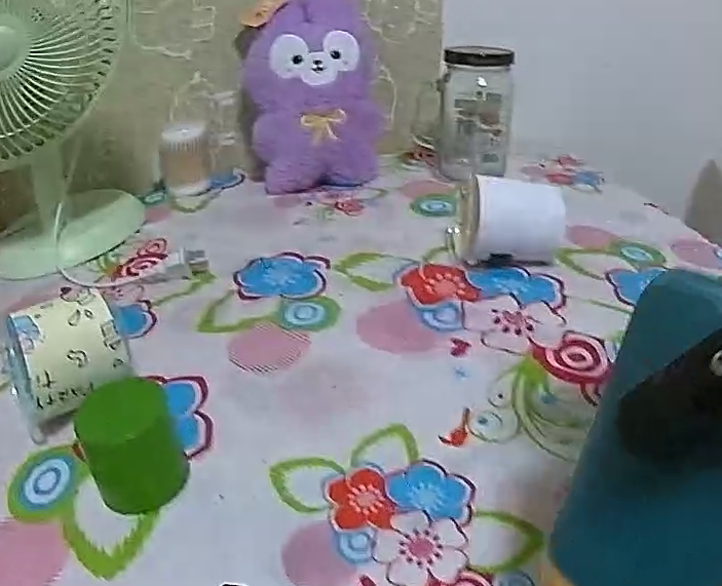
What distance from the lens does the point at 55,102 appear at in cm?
46.3

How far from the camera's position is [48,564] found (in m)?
0.259

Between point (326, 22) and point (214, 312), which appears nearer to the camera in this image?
point (214, 312)

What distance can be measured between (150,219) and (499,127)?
1.210 feet

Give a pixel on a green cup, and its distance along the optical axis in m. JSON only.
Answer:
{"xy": [131, 444], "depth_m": 0.270}

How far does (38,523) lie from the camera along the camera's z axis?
0.282 meters

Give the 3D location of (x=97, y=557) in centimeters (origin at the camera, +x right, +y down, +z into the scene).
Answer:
(-13.1, 11.4, 26.2)

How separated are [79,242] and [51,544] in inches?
13.80

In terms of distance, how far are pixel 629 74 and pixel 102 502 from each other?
2.696 feet

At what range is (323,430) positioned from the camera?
1.078ft

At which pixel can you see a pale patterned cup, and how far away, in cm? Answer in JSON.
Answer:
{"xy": [65, 352], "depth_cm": 32.7}

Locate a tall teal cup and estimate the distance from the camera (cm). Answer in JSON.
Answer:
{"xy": [655, 475], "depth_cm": 14.4}

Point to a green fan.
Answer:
(8,65)

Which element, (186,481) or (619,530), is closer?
(619,530)

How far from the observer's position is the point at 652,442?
0.459ft

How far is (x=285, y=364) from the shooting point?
383mm

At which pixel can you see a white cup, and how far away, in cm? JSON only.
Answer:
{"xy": [511, 219], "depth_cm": 45.1}

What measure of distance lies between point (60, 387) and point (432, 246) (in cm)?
31.3

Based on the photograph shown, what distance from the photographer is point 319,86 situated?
62.0 cm

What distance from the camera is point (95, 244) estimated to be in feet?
1.857

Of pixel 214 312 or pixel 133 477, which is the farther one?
pixel 214 312

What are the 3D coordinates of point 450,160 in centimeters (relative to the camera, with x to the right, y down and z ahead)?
(8.9, -14.1, 65.6)
